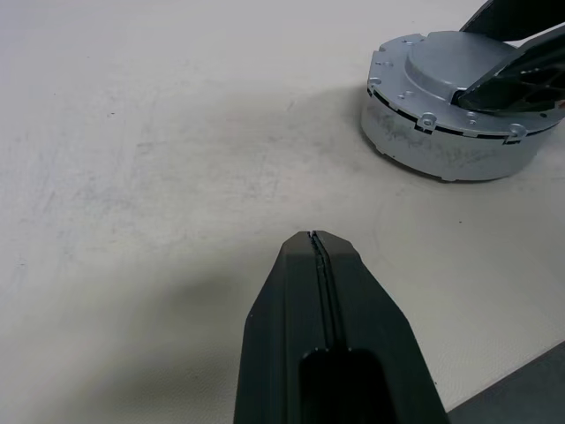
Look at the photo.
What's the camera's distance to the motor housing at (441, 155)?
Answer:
~6.2 inches
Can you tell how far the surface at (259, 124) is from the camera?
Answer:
~8.1 inches
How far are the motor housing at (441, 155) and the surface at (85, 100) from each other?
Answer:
~8.5 inches
